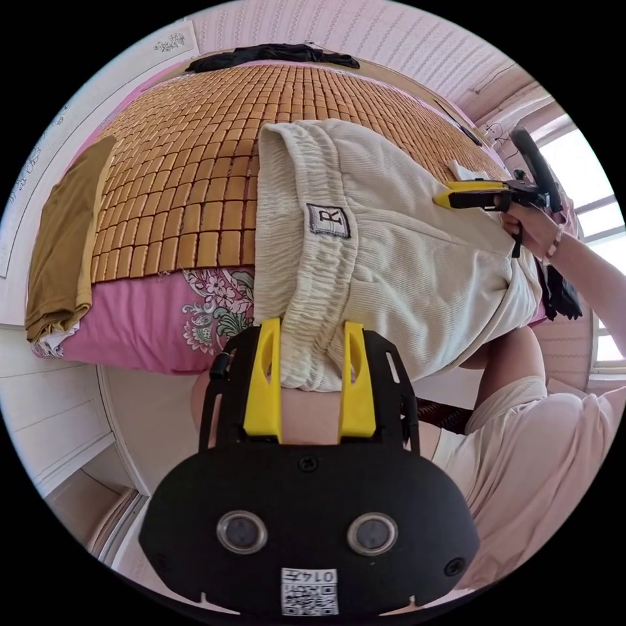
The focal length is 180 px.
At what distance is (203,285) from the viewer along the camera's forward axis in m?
0.181

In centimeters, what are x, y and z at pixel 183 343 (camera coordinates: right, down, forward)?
(-15.4, 2.9, 18.3)

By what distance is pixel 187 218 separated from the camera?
0.173 m

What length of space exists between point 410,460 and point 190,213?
0.941 feet

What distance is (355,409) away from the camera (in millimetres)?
68

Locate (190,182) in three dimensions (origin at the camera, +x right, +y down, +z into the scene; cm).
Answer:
(-17.0, -18.8, 17.5)

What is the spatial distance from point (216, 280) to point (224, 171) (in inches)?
6.23

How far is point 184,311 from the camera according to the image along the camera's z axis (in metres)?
0.177

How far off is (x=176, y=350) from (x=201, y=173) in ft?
0.793

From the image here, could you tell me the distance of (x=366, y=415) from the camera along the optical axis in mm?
66

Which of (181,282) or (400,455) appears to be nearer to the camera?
(400,455)

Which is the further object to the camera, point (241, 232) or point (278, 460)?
point (241, 232)

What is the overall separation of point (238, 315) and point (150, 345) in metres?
0.126

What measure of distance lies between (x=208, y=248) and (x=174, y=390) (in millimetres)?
771

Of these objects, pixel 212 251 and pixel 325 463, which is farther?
pixel 212 251

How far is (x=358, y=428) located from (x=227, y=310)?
6.96 inches

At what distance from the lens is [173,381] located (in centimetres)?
62.8

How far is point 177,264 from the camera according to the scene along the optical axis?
0.170 meters

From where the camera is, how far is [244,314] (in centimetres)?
19.3

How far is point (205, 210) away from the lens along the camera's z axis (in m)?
0.177

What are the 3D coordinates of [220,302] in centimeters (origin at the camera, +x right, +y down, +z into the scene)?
(-10.4, -1.9, 18.6)
